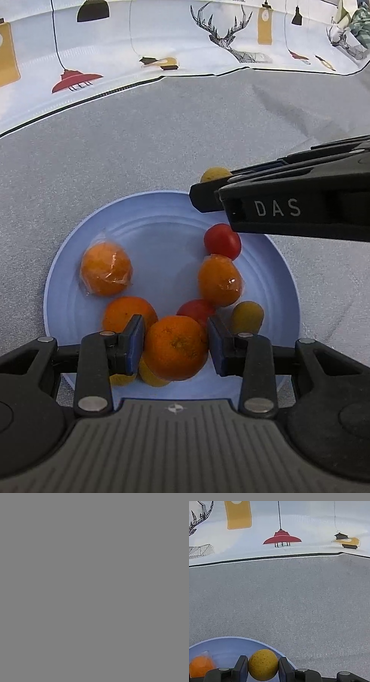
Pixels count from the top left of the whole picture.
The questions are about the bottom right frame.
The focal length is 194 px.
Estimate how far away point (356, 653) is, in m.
0.239
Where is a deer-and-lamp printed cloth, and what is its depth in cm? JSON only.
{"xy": [265, 521], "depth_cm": 42.7}
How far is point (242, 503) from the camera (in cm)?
40.6
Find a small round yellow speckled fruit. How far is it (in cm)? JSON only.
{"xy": [263, 665], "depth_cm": 13.4}
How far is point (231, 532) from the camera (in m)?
0.428
